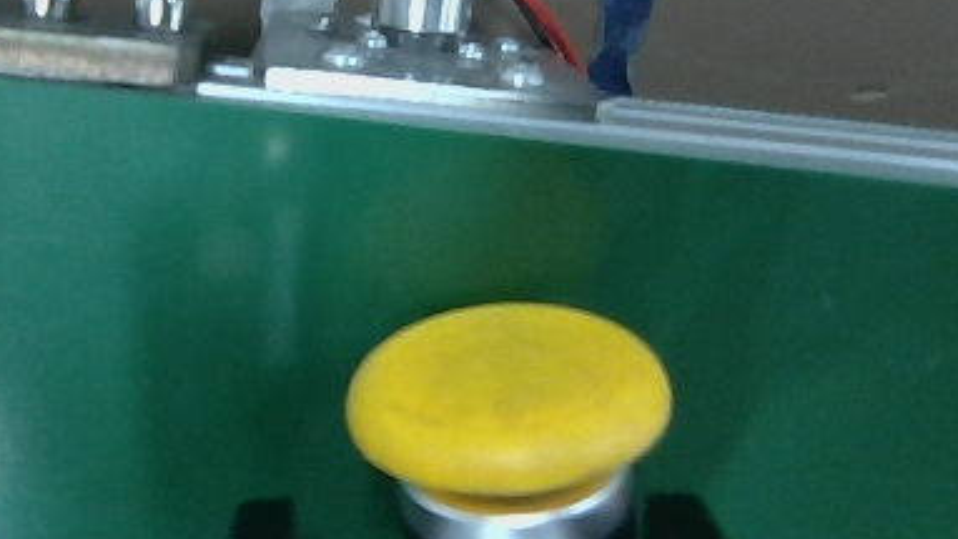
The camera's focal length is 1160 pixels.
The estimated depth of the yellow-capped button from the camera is 5 in.
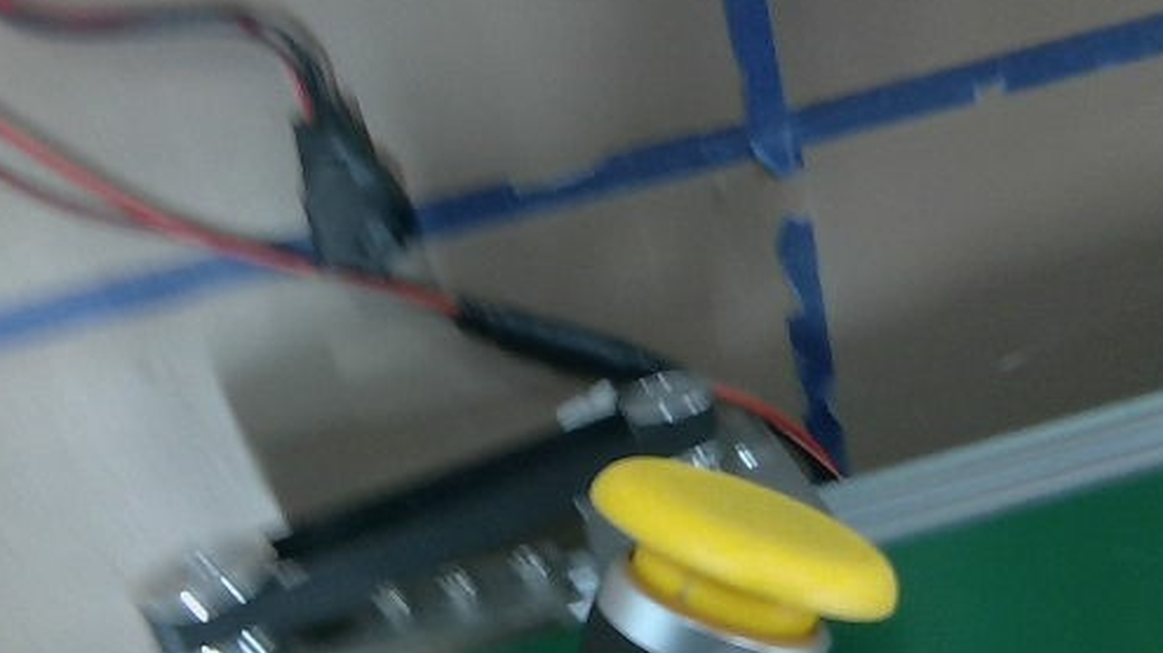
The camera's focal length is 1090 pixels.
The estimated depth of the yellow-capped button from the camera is 5 in.
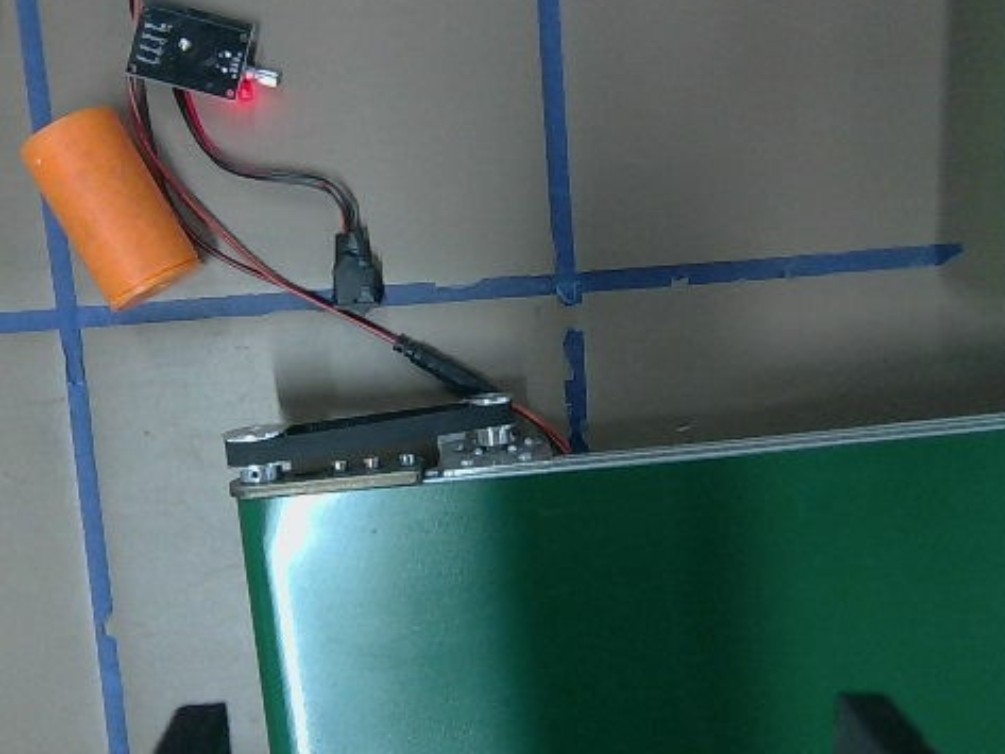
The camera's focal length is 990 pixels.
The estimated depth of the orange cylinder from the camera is 17 in.
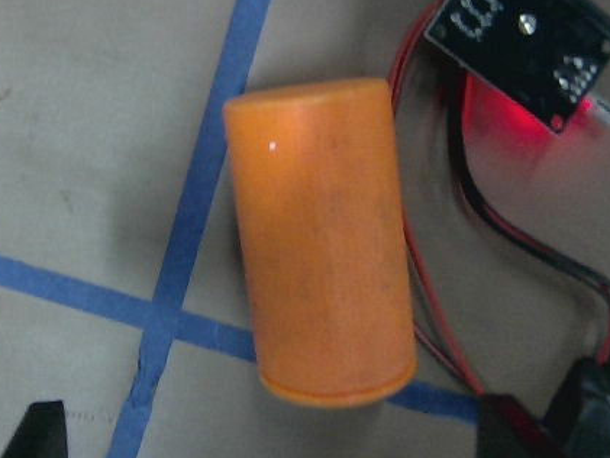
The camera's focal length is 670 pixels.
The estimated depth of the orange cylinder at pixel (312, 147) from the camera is 7 in.
